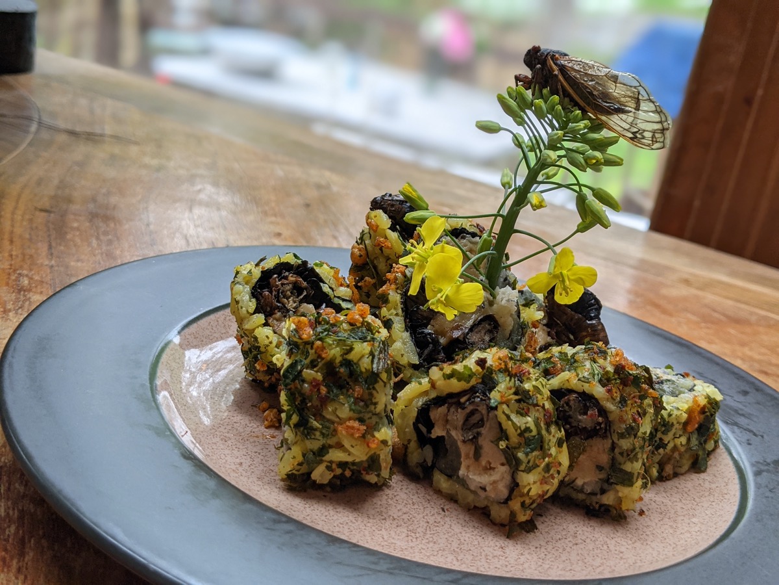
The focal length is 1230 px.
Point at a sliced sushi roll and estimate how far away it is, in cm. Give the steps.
Position in the image: (335, 400)
Edges: (332, 486), (339, 314)
Apparent size = √((339 - 332)² + (486 - 314)²) = 172 px
Physical size ≈ 3.9 cm
Depth = focal length × physical size / apparent size = 1230 × 3.9 / 172 = 27.9 cm
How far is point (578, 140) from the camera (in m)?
0.295
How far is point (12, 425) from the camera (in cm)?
26.1
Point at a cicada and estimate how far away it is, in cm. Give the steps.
Position in the image: (600, 95)
Edges: (525, 53), (667, 131)
Apparent size = √((667 - 525)² + (131 - 53)²) = 162 px
Physical size ≈ 4.0 cm
Depth = focal length × physical size / apparent size = 1230 × 4.0 / 162 = 30.4 cm
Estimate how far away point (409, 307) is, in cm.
31.6
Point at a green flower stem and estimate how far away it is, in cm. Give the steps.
Position in the image: (511, 223)
Edges: (487, 284), (528, 117)
Apparent size = √((528 - 487)² + (284 - 117)²) = 172 px
Physical size ≈ 4.3 cm
Depth = focal length × physical size / apparent size = 1230 × 4.3 / 172 = 30.8 cm
